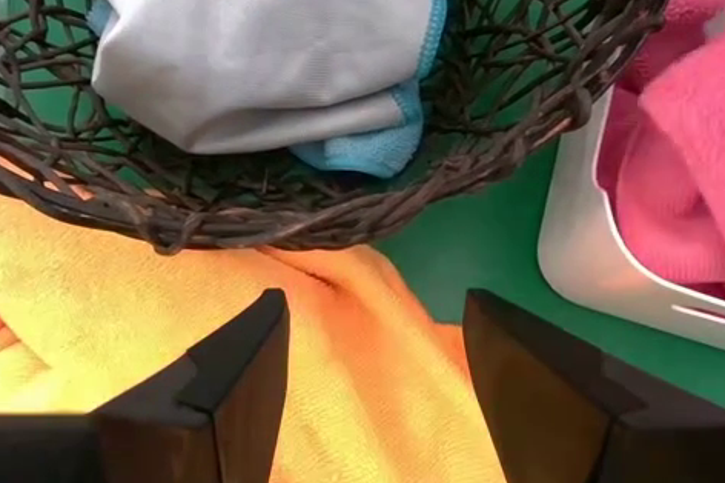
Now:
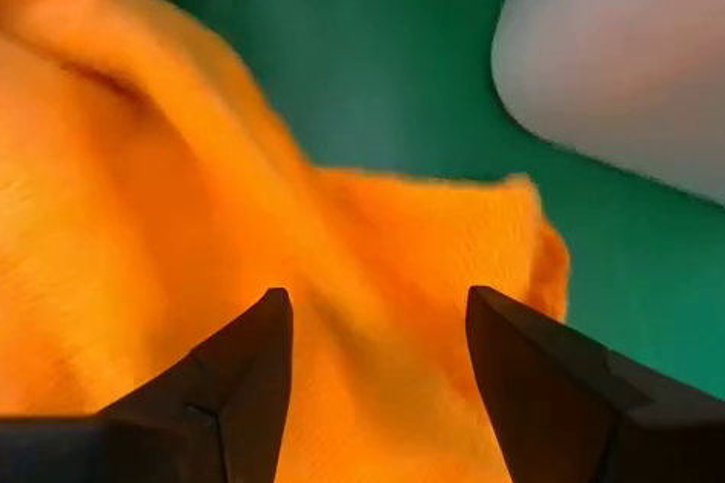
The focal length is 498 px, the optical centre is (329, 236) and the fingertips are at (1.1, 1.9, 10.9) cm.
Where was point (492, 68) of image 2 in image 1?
[538, 258]
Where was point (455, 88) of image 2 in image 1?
[516, 269]
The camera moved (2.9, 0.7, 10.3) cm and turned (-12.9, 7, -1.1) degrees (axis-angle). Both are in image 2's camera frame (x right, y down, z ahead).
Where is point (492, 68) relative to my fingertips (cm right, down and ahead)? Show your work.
Same point in image 1: (538, 258)
Lens distortion: small
Corrected for the turn = (538, 258) rotated by (12.9, -7, 1.1) degrees = (472, 150)
Parallax in y = 150 - 68 = 82 px
Pixels from centre = 150 - 236 = -86 px
Depth = (focal length · move down - pixels from centre · move ahead) / parallax = (498 · 0.7 - (-86) · 10.3) / 82 = (348.6 - (-885.8)) / 82 = 1234.4 / 82 = 15.1 cm
Right of the camera = (x - centre x) · depth / focal length = (492 - 329) · 15.1 / 498 = 4.9 cm
Down from the camera = (y - centre y) · depth / focal length = (68 - 236) · 15.1 / 498 = -5.1 cm
Offset = (right, down, depth) - fingertips = (4.9, -5.1, 15.1) - (1.1, 1.9, 10.9) = (3.8, -7.0, 4.2) cm
Is that point where the fingertips would close? no
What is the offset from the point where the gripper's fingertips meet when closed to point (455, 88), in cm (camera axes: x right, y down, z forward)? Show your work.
Same point in image 1: (516, 269)
Lens distortion: small
Corrected for the turn = (516, 269) rotated by (12.9, -7, 1.1) degrees = (451, 160)
Parallax in y = 160 - 88 = 72 px
Pixels from centre = 160 - 236 = -76 px
Depth = (focal length · move down - pixels from centre · move ahead) / parallax = (498 · 0.7 - (-76) · 10.3) / 72 = (348.6 - (-782.8)) / 72 = 1131.4 / 72 = 15.7 cm
Right of the camera = (x - centre x) · depth / focal length = (455 - 329) · 15.7 / 498 = 4.0 cm
Down from the camera = (y - centre y) · depth / focal length = (88 - 236) · 15.7 / 498 = -4.7 cm
Offset = (right, down, depth) - fingertips = (4.0, -4.7, 15.7) - (1.1, 1.9, 10.9) = (2.9, -6.6, 4.8) cm
Is that point where the fingertips would close? no
